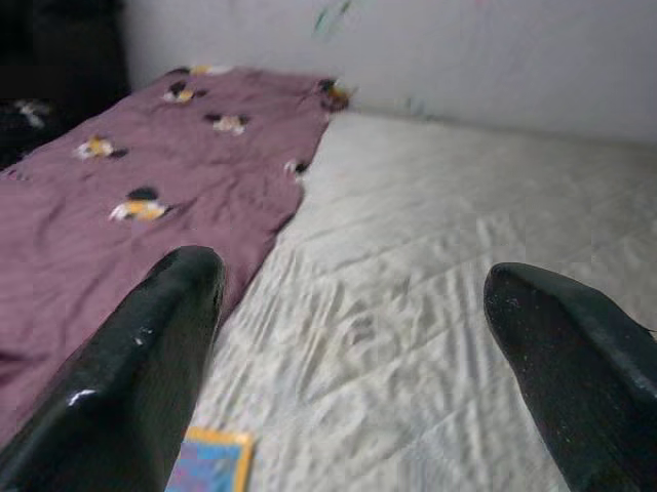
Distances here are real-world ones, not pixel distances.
Determine the distance from the spot at pixel (421,429) to the spot at pixel (313,202). About 50.4 cm
For this image, determine the depth of the spot at pixel (500,394). About 49.6 cm
Depth reading at the spot at pixel (370,385)? About 49.5 cm
How much extra distance from the camera does the spot at pixel (313,202) have compared with the spot at pixel (421,429)? About 39.2 cm
Is the spot at pixel (318,31) set back farther from the camera than the spot at pixel (372,279)? Yes or no? Yes
Let me know the depth of the spot at pixel (481,412). About 47.5 cm
Can you measure the spot at pixel (370,385) to the spot at pixel (481,412)? About 13.0 cm
